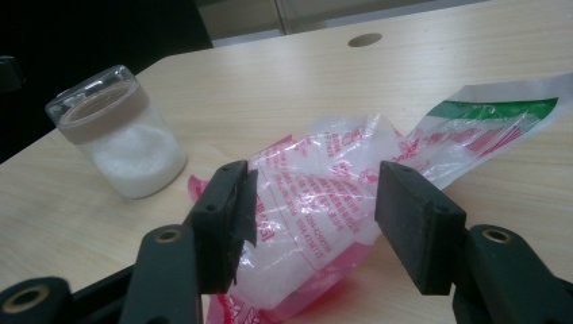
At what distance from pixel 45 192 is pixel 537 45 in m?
0.60

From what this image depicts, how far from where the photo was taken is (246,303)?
0.14 m

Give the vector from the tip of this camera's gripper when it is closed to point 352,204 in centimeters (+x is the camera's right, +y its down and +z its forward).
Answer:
(2.2, 1.3, 2.4)

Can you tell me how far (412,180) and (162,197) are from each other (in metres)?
0.26

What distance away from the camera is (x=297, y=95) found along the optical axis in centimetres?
37.3

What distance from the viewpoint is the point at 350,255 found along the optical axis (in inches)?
5.31

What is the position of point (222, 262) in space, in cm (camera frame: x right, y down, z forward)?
(-1.6, 2.5, 7.3)

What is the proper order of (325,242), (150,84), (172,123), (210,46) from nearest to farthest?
(325,242) → (172,123) → (150,84) → (210,46)

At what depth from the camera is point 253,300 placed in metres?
0.14

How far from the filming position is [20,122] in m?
0.83

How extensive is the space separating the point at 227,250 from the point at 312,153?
5.15 inches

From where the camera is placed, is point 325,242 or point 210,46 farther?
point 210,46

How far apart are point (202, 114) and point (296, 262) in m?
0.32

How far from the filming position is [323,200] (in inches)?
5.75

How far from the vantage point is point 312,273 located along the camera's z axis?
14.1 cm

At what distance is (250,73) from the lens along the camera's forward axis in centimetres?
48.2

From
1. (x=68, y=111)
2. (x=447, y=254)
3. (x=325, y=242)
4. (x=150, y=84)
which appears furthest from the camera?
(x=150, y=84)

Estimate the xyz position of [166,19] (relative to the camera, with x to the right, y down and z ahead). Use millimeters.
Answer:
(-501, -601, 1230)

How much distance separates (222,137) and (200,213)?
284mm

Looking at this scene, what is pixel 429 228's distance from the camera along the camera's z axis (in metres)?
0.07

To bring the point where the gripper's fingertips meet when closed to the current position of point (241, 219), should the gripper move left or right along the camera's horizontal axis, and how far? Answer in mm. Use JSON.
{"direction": "left", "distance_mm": 22}

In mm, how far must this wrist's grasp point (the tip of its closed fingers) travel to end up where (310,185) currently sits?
48

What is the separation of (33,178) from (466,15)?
66.0cm

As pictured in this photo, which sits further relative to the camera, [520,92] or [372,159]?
[372,159]

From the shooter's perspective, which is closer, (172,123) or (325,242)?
(325,242)

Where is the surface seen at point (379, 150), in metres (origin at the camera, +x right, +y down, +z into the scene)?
(0.060, -0.007, 0.189)

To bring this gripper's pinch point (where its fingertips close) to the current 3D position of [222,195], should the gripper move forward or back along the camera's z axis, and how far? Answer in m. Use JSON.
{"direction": "back", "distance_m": 0.034}
